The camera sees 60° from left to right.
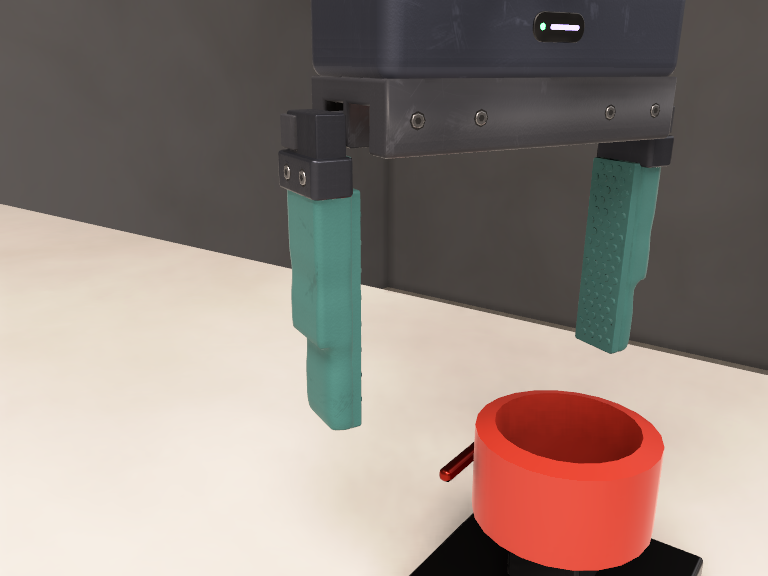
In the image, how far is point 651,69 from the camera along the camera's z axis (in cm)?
21.2

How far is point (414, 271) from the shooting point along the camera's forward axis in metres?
3.08

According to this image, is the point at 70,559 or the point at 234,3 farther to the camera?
the point at 234,3

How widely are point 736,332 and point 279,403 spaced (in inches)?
89.58

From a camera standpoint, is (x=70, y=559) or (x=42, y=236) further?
(x=42, y=236)

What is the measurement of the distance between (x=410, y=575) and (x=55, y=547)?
0.517 ft

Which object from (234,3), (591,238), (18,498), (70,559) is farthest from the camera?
(234,3)

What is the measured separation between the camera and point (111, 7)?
6.159 ft

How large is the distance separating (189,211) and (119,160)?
0.30 m

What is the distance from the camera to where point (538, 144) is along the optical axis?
0.650ft

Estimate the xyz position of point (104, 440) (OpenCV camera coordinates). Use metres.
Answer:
(-0.159, 0.087, 0.381)

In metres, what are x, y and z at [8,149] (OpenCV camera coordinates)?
(-0.966, -0.356, 1.726)

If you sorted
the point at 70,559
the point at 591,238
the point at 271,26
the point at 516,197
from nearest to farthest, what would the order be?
the point at 591,238 → the point at 70,559 → the point at 271,26 → the point at 516,197

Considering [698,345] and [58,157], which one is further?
[698,345]

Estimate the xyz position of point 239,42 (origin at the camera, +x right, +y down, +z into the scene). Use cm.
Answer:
(-48.5, -82.3, 225.0)

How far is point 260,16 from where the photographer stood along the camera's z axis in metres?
2.30

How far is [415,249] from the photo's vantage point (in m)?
3.05

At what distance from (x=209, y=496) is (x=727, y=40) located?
7.592 ft

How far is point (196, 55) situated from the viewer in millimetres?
2125

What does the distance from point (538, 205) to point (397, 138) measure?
2.55 m

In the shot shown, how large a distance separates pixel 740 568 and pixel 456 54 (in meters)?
0.24

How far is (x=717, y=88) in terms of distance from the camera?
2.17 meters

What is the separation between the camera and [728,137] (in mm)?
2181
